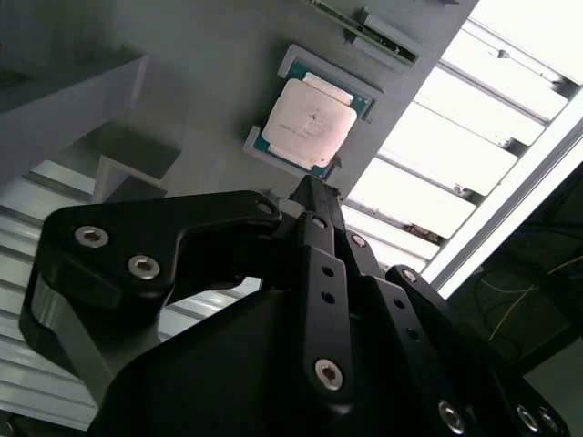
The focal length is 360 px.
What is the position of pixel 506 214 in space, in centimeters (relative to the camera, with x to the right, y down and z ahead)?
(15.0, -0.2, 24.8)

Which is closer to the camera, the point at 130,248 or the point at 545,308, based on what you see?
the point at 130,248

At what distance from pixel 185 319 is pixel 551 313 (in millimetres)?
1588

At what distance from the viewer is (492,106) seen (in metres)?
0.212

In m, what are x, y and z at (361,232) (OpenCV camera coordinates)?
(0.052, 0.012, 0.262)

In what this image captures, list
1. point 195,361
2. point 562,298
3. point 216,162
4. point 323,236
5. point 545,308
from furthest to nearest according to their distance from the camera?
1. point 545,308
2. point 562,298
3. point 216,162
4. point 323,236
5. point 195,361

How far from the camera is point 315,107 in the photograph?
0.637 feet

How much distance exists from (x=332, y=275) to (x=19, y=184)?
25.8 cm

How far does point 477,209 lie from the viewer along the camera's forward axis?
0.813 feet

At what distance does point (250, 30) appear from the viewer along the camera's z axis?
0.620 feet

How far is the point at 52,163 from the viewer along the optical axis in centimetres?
24.0

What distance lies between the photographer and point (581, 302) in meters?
1.282

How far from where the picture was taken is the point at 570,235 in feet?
3.807

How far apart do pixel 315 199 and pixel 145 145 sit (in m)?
0.133

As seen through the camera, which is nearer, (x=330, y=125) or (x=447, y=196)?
(x=330, y=125)

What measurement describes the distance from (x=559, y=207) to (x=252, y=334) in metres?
1.337

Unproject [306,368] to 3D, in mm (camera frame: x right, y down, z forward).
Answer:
(3, 26, 61)

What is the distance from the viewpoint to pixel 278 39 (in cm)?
19.1

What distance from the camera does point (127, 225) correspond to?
79mm

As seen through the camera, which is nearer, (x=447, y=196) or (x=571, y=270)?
(x=447, y=196)

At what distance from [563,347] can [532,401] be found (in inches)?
71.82

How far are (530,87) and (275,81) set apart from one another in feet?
0.482

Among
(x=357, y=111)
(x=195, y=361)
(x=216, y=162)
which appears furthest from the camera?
(x=216, y=162)
